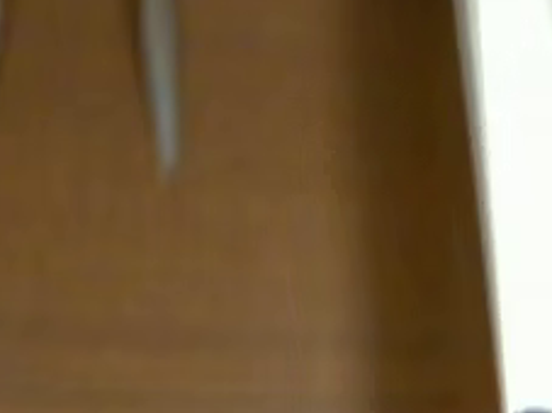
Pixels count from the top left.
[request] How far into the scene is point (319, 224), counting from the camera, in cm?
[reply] 34.5cm from the camera.
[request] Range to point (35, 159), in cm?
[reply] 32.0cm from the camera.
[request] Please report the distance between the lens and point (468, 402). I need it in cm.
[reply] Depth: 35.0cm.
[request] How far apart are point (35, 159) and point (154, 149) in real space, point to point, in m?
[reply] About 0.051m.
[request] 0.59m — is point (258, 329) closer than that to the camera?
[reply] yes
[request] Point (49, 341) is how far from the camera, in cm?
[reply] It's about 31.3cm away.
